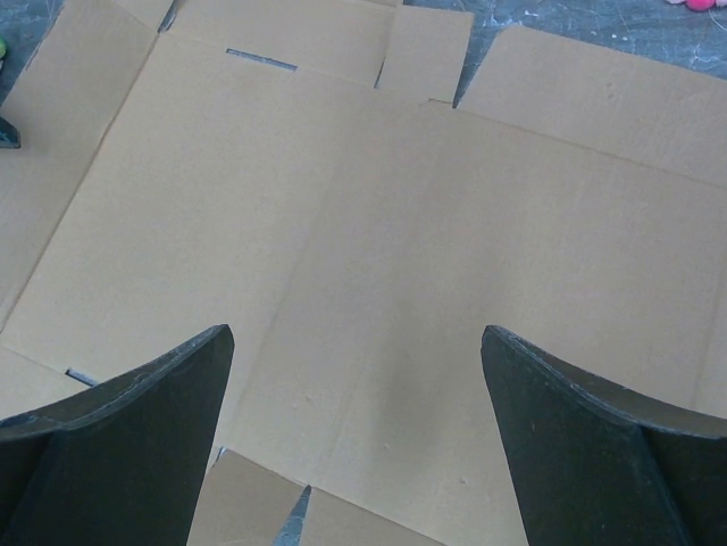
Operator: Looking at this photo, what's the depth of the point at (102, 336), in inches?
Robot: 11.6 in
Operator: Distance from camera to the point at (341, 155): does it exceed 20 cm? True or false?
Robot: true
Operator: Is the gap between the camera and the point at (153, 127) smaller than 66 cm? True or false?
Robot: true
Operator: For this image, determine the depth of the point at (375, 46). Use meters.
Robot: 0.321 m
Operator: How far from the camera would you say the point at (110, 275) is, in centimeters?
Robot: 30.3 cm
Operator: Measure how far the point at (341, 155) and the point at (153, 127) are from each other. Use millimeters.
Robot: 146 mm
